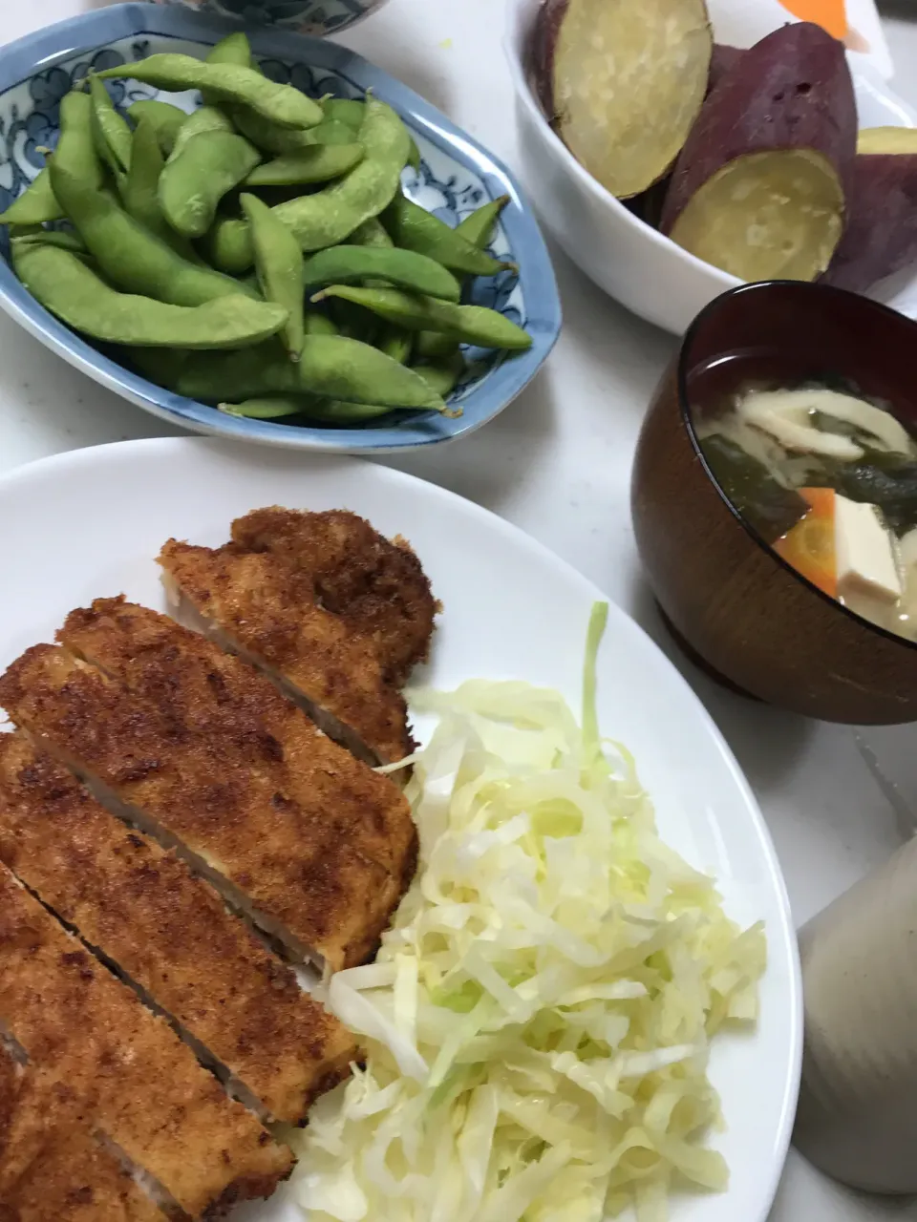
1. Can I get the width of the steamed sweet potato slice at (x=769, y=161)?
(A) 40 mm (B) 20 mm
(A) 40 mm
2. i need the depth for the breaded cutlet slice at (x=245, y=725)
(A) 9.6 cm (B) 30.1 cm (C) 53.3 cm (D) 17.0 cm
(B) 30.1 cm
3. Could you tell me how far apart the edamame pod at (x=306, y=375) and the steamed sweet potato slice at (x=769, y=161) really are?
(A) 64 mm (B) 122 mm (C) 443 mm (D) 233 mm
(B) 122 mm
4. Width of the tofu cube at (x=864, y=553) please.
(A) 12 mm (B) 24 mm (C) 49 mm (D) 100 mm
(A) 12 mm
